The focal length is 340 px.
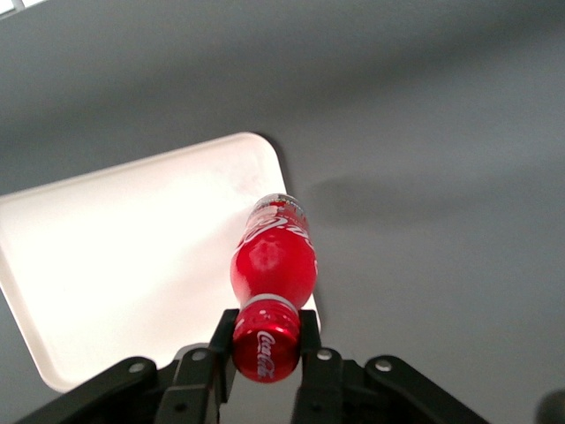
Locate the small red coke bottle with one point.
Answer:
[272,261]

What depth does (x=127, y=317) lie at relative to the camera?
421 millimetres

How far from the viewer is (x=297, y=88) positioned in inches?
13.89

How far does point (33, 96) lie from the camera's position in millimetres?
367

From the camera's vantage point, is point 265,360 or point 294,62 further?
point 294,62

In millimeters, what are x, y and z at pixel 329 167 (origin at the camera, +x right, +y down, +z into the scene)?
(47, -49, 369)

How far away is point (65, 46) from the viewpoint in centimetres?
35.4

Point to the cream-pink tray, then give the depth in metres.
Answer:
(115, 265), 0.405 metres

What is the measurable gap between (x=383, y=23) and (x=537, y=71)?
0.532 ft

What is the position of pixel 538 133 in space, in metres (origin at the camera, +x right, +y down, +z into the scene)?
(0.262, -0.082, 0.351)

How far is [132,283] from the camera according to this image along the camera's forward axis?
40.9cm

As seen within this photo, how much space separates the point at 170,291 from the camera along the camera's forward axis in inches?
16.14

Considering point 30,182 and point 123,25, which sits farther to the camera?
point 30,182

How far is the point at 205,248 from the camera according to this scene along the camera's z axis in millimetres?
396

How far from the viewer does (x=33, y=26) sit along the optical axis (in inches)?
13.81

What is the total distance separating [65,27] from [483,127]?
17.60 inches

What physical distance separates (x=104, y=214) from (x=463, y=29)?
0.431 metres

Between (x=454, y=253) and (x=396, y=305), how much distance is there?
0.290 ft

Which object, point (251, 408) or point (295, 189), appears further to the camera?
point (251, 408)
